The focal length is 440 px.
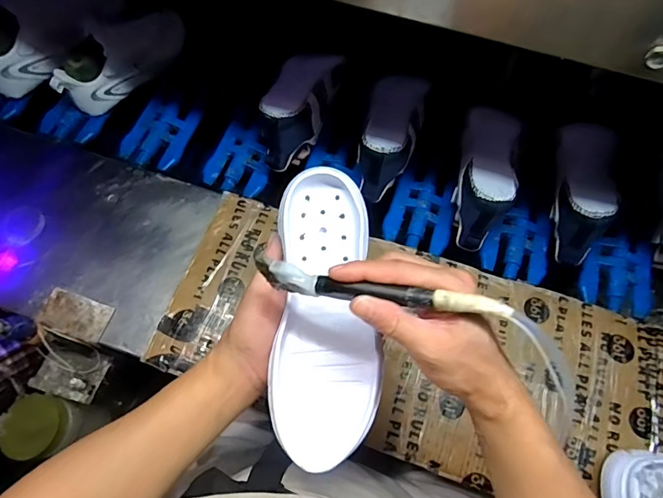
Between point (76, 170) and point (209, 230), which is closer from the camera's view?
point (209, 230)

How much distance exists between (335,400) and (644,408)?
390 mm

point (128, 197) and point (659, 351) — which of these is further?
point (128, 197)

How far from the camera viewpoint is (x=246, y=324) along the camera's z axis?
0.39 meters

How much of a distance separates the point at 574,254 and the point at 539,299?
8.0 cm

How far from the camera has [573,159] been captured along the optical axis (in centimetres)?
61.5

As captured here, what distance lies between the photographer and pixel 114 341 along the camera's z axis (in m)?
0.54

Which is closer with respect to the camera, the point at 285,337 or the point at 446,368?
the point at 446,368

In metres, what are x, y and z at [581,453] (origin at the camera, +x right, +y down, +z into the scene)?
(0.278, 0.227, 0.492)

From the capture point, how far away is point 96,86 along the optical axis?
66.1 cm

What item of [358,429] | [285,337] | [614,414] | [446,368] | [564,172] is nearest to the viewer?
[446,368]

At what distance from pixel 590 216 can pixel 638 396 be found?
0.22 meters

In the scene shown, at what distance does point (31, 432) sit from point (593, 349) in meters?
0.69

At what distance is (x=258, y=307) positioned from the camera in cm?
38.8

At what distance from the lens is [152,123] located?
0.69 m

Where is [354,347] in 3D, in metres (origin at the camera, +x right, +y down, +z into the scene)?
(0.020, 0.086, 0.387)

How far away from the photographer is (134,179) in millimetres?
628

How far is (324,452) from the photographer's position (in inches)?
13.34

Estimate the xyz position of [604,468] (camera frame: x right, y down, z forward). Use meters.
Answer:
(0.292, 0.235, 0.476)

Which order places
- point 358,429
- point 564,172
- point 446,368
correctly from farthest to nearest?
point 564,172 > point 358,429 > point 446,368

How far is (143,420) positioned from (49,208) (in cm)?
43.2

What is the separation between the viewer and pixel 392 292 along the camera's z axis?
0.30 meters

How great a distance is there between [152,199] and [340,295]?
40.4cm
